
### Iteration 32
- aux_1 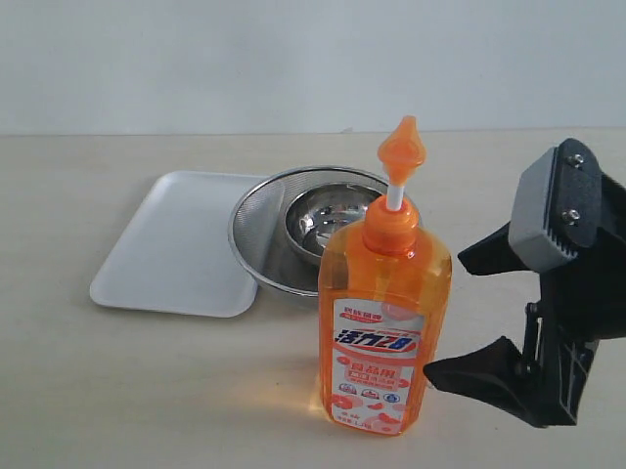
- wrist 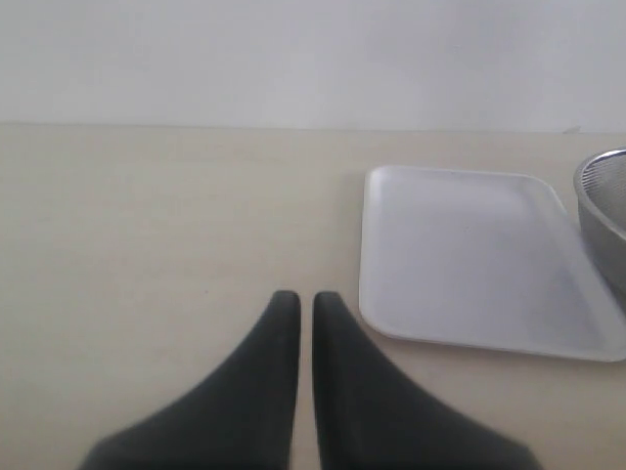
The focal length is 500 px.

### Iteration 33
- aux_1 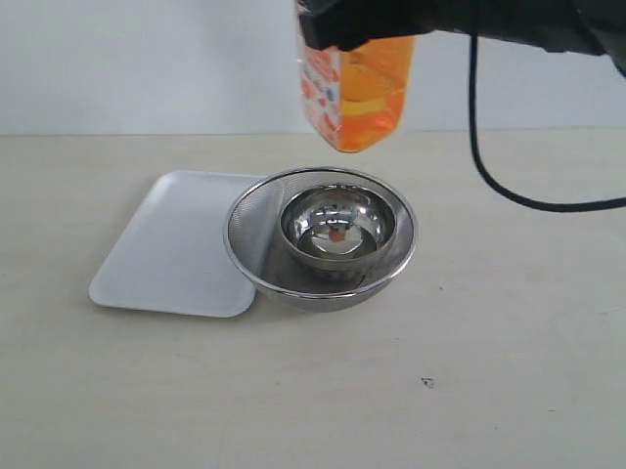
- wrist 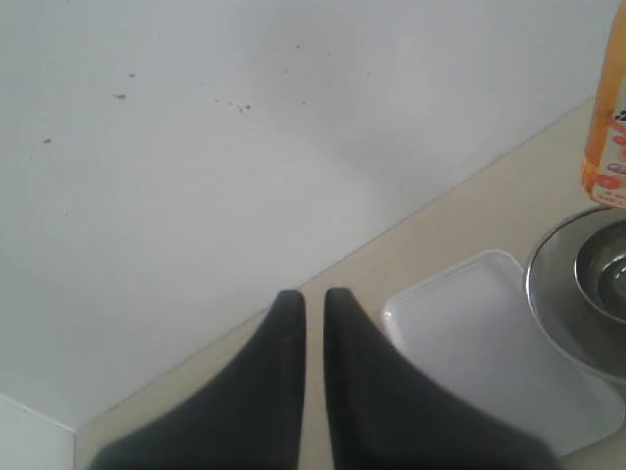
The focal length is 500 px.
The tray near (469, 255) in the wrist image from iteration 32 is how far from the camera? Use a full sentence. The tray near (469, 255) in the wrist image from iteration 32 appears at a camera distance of 0.447 meters.
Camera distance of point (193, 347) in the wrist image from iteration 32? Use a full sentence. The depth of point (193, 347) in the wrist image from iteration 32 is 0.349 meters.
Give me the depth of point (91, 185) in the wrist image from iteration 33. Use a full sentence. Along the camera's viewing axis, point (91, 185) in the wrist image from iteration 33 is 0.571 meters out.
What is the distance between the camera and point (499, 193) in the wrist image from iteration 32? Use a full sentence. Point (499, 193) in the wrist image from iteration 32 appears at a camera distance of 0.541 meters.
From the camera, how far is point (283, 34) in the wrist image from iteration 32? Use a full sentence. Point (283, 34) in the wrist image from iteration 32 has a depth from the camera of 0.582 meters.
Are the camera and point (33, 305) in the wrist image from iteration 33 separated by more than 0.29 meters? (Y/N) Y
